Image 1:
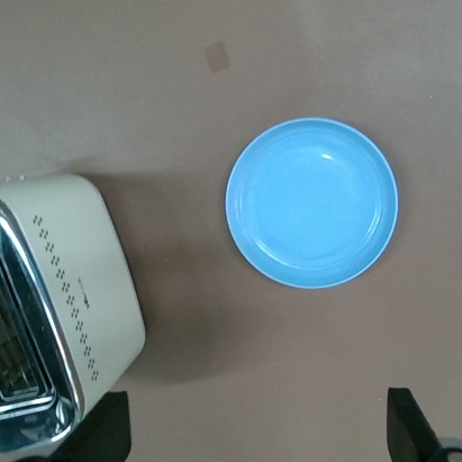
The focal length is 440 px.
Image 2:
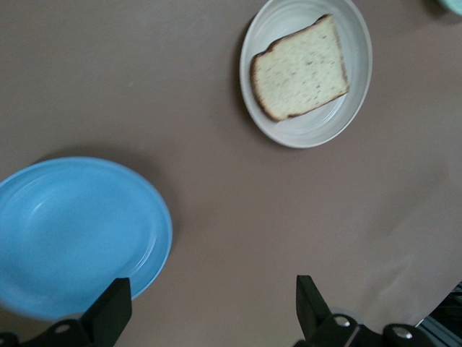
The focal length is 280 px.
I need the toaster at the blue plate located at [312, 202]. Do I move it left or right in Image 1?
right

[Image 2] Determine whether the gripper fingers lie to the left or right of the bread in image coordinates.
left

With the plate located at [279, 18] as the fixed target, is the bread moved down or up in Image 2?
up

